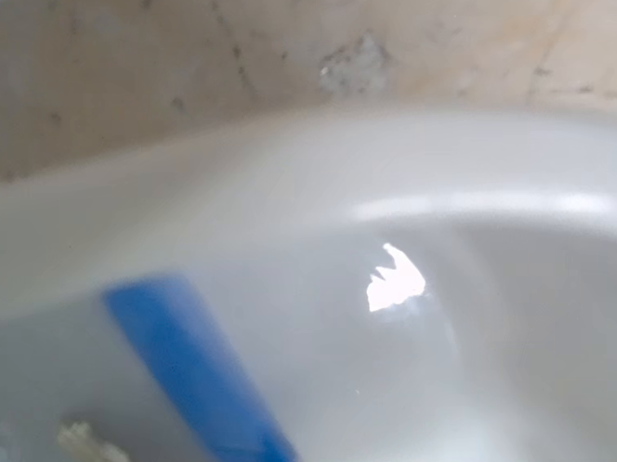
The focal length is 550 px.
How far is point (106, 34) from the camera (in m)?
0.083
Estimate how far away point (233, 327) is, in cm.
9.4
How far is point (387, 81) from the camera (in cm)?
8.7
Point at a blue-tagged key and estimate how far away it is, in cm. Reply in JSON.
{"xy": [199, 380], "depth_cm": 9.6}
